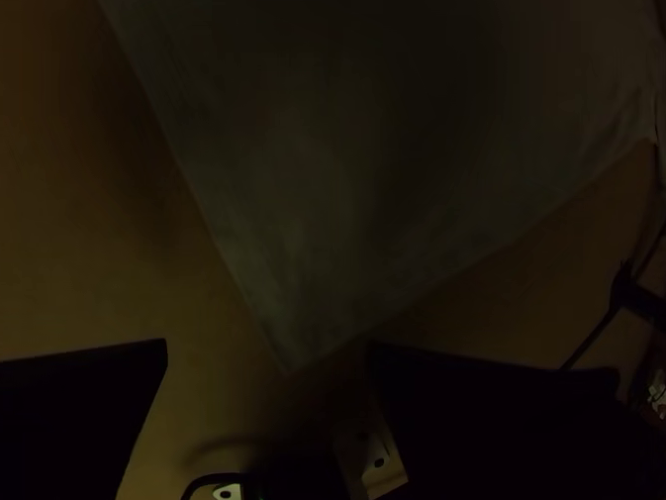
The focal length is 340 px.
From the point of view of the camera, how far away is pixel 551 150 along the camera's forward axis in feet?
0.58

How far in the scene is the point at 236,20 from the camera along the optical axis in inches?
4.28

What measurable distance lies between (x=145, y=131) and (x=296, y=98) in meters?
0.06

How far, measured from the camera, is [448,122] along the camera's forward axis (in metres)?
0.15

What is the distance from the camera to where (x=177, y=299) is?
13.3 cm

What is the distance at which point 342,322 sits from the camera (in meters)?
0.16

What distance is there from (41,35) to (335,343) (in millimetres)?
200

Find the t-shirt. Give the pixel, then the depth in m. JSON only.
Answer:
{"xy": [368, 178], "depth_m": 0.144}

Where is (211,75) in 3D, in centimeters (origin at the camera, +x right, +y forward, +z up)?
(-4.4, 11.3, 6.8)

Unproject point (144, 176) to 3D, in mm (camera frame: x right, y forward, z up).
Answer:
(-71, 116, 29)

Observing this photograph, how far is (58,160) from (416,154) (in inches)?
6.03

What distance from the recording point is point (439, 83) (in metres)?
0.14

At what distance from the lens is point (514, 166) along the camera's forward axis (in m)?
0.17

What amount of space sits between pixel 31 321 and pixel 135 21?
145mm

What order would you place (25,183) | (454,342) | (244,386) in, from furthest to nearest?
(454,342) > (244,386) > (25,183)

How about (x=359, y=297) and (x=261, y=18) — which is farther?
(x=359, y=297)

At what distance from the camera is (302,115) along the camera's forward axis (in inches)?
5.04

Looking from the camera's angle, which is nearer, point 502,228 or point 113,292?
point 113,292
